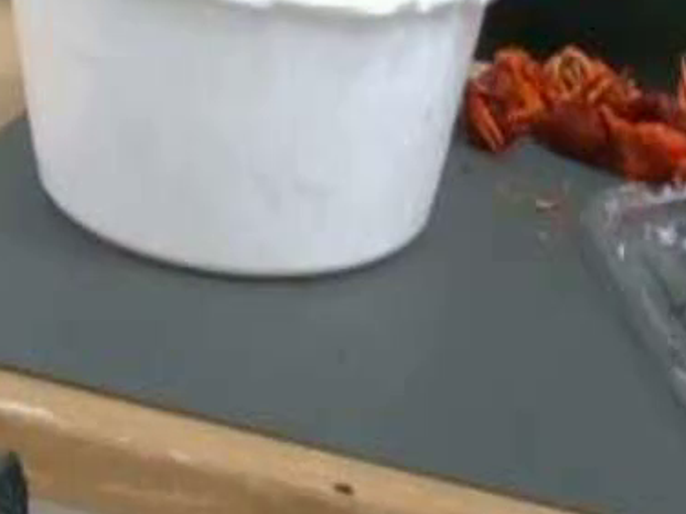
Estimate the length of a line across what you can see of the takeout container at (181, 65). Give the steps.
Real size ~ 18.0 cm
Edges: (15, 26), (452, 129)
Apparent size = sqrt((452 - 15)**2 + (129 - 26)**2) = 449 px
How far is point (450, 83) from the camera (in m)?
0.37
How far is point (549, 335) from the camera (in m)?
0.35
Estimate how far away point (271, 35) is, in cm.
30.6
